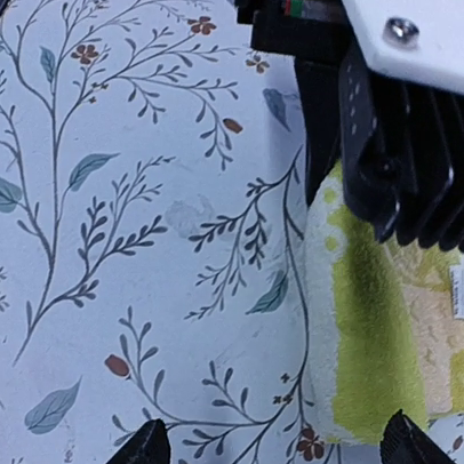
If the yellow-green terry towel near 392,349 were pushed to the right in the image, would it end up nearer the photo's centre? no
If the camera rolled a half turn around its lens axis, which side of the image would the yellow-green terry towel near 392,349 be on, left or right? left
